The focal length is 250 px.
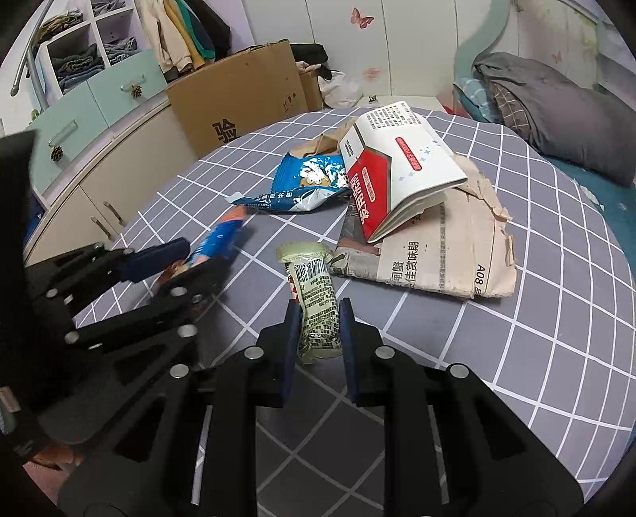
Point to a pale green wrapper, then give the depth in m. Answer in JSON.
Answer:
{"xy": [314, 294], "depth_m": 0.124}

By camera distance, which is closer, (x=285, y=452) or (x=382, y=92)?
(x=285, y=452)

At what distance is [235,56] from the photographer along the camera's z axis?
57.1 cm

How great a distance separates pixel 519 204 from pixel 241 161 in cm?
28.7

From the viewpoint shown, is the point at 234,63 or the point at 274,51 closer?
the point at 234,63

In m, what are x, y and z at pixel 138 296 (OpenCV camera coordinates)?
(-0.156, 0.044, 0.165)

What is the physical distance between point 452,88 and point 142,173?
1.572m

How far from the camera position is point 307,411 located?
9.6 centimetres

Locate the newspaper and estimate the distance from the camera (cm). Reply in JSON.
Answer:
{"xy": [445, 255], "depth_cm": 11.8}

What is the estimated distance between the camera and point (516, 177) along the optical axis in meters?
0.163

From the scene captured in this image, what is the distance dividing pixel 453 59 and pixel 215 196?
4.692ft

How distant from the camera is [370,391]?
6.2 cm

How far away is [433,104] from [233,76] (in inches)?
38.63

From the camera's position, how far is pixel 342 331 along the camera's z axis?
3.78 inches

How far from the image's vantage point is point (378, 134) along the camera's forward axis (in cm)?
14.7

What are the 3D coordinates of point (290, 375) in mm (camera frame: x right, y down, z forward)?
(-10, 44, 73)

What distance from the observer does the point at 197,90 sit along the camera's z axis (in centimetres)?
67.5

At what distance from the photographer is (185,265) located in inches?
5.64

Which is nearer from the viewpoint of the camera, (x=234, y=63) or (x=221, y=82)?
(x=234, y=63)
